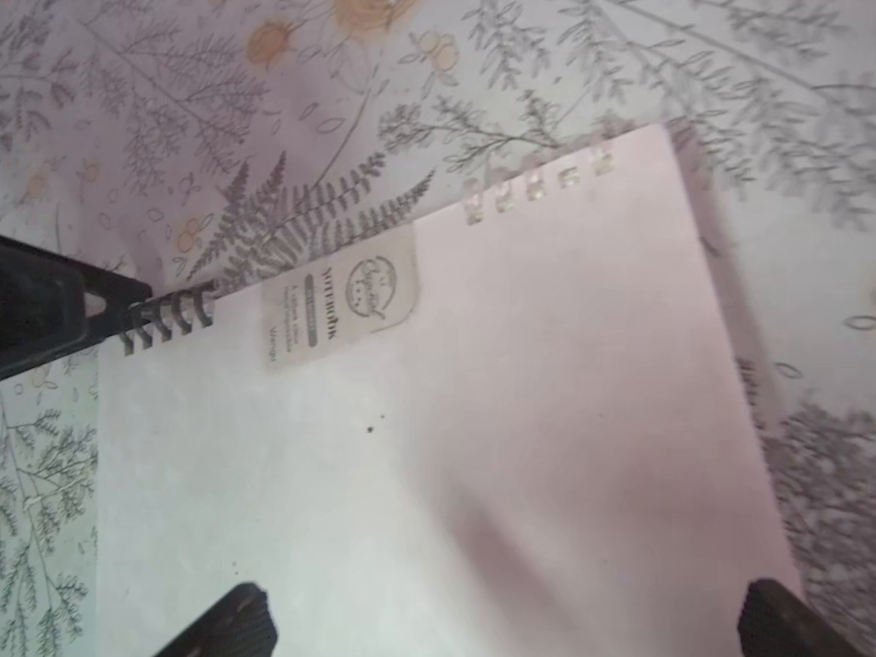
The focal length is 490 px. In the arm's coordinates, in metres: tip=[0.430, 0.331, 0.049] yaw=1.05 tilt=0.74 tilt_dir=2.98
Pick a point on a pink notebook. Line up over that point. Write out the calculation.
Pink notebook: pixel (530, 377)
Spot straight below the gripper: (547, 571)
Error right in the picture ≈ -0.004 m
Error up in the picture ≈ 0.049 m
Picture right, in the arm's axes = (cos(yaw), sin(yaw)) = (cos(1.05), sin(1.05)) = (0.498, 0.867)
Picture up, in the arm's axes = (-sin(yaw), cos(yaw)) = (-0.867, 0.498)
Move = error right * picture right + error up * picture up = -0.004 * (0.498, 0.867) + 0.049 * (-0.867, 0.498) = (-0.044, 0.021) m
Goal = tip + move = (0.430, 0.331) + (-0.044, 0.021) = (0.386, 0.352) m
Distance to move = sqrt((-0.044)^2 + 0.021^2) = 0.049 m
Already lined up (within 0.02 m)? 0.049 >= 0.02, so no
